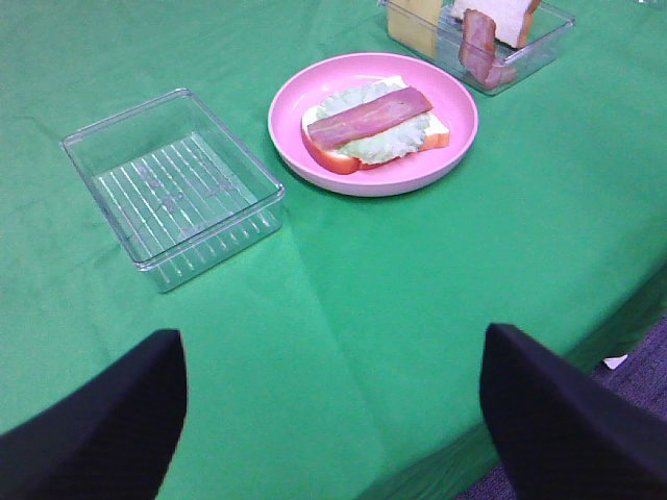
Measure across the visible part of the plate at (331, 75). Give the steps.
True span ≈ 20.8 cm
Opposite edges: (268, 125), (476, 125)
Span in pixels = 476 − 268 = 208 px
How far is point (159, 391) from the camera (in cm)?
10.3
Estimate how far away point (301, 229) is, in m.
0.47
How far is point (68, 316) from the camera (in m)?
0.42
